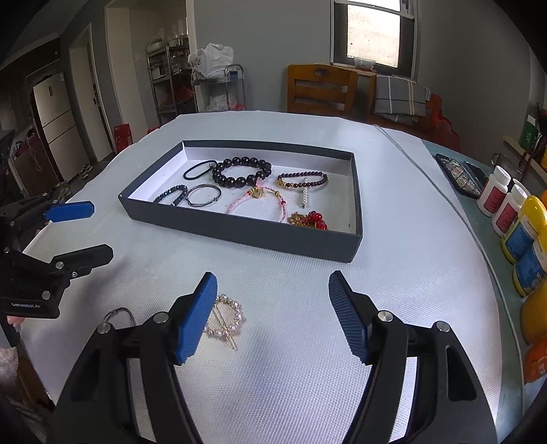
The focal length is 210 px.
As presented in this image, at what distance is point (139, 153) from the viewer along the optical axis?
426 millimetres

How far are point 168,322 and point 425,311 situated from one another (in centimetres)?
20.9

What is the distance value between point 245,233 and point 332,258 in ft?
0.287

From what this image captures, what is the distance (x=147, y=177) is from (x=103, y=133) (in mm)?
3360

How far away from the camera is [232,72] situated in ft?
3.227

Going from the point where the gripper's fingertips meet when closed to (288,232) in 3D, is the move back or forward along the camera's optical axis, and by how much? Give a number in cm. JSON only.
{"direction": "forward", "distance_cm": 5.6}

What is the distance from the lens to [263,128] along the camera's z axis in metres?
0.464

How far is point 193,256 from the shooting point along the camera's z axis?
20.9cm

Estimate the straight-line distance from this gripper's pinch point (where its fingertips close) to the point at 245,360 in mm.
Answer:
71

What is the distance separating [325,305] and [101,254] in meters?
0.188

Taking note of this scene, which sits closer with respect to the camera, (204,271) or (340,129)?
(204,271)

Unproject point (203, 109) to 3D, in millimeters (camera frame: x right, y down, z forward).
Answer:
(-487, -824, 1294)

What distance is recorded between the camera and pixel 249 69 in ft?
3.419

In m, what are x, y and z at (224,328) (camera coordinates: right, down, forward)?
(-0.038, 0.085, 0.154)

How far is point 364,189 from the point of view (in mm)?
283

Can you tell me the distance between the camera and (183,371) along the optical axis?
0.125m

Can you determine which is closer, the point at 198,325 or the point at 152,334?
the point at 152,334

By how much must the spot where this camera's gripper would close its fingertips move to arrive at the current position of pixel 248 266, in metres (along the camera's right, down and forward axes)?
(-0.023, 0.004, 0.070)

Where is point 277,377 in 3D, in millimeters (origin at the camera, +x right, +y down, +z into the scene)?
(5, 113, 125)

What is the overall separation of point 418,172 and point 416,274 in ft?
0.806

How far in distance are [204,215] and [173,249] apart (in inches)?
2.33

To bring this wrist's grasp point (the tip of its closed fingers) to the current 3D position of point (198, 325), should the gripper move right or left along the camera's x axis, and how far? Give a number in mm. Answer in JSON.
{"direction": "left", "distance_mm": 33}

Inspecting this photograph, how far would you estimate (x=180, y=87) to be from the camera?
6.230 feet

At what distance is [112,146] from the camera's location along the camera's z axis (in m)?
2.416

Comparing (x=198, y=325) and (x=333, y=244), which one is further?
(x=333, y=244)

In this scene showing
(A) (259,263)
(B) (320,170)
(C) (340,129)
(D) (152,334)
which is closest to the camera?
(D) (152,334)

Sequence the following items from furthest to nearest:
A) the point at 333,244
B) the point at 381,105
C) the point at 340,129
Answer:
the point at 381,105 > the point at 340,129 > the point at 333,244
